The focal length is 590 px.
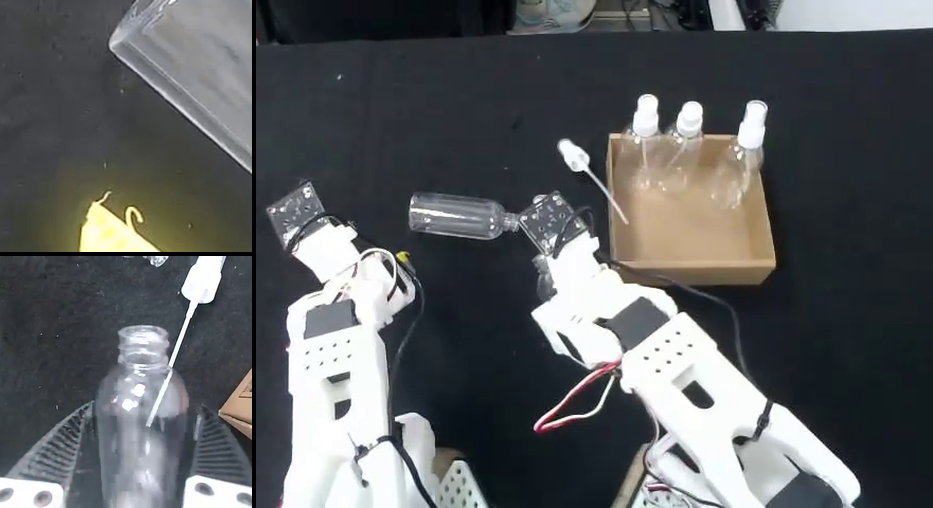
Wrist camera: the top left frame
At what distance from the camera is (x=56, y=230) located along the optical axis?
0.175 m

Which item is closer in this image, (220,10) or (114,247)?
(114,247)

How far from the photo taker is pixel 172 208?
0.192 metres

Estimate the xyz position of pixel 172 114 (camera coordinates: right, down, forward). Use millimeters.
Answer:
(14, -4, 195)

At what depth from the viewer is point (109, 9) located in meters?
0.188

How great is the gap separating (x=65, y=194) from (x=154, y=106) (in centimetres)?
4.1

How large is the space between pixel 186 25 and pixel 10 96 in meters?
0.053

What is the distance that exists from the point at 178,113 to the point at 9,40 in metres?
0.059

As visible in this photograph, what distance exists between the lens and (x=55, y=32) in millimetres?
180

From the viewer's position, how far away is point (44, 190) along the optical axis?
17.5 cm

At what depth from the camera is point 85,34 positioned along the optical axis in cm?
18.4

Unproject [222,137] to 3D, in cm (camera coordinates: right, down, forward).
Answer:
(2.9, 0.4, 19.3)

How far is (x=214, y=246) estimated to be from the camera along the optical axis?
0.645ft

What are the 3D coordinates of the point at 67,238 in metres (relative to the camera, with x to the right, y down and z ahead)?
(-0.017, 0.034, 0.177)

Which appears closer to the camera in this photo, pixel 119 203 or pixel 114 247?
pixel 114 247

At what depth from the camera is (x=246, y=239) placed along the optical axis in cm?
20.2

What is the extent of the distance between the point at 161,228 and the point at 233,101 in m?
0.045

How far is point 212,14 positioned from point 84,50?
4.0 cm

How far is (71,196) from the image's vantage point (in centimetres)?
17.8
